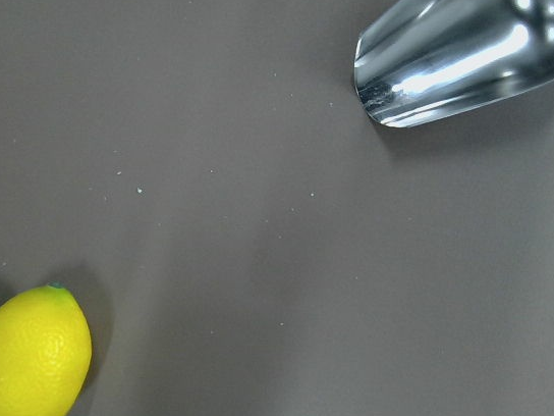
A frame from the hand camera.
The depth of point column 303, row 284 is 311 mm.
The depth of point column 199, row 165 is 327 mm.
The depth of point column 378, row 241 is 309 mm.
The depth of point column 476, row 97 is 287 mm.
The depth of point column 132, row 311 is 320 mm.
